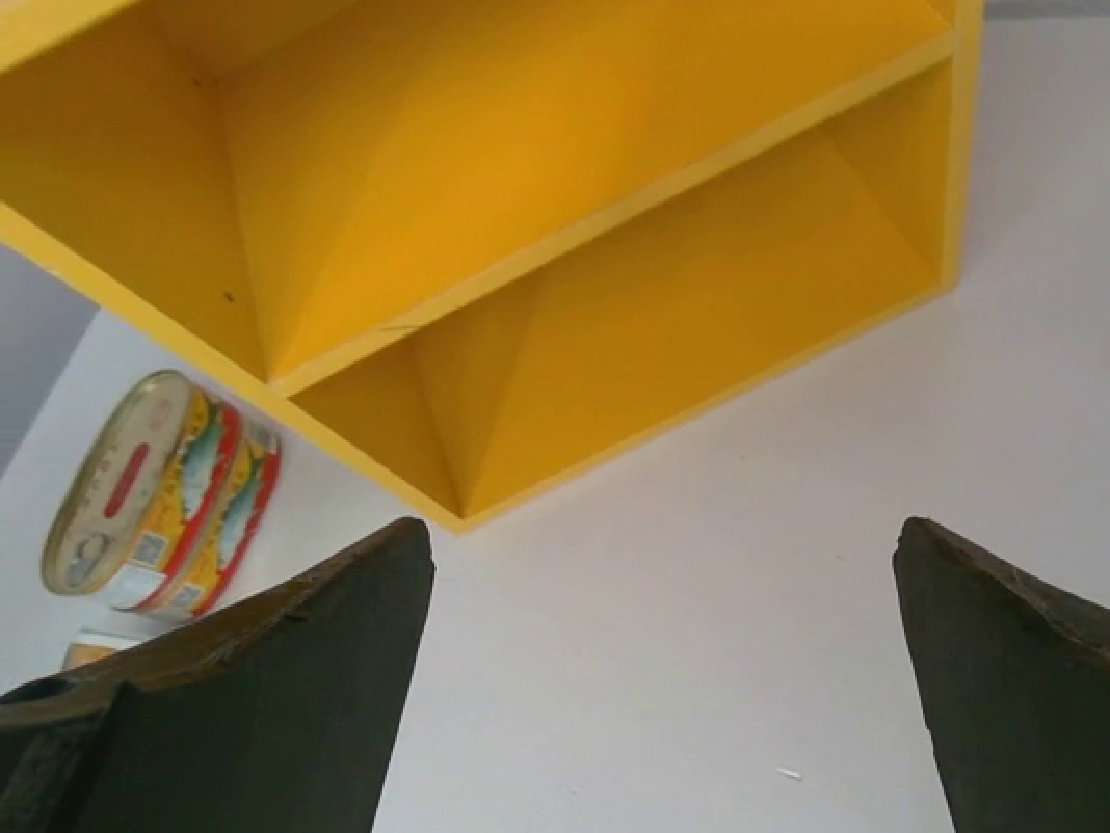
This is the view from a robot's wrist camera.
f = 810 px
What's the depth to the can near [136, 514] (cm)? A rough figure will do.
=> 48
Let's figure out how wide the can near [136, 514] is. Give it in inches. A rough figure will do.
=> 3
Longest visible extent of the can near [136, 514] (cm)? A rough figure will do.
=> 14
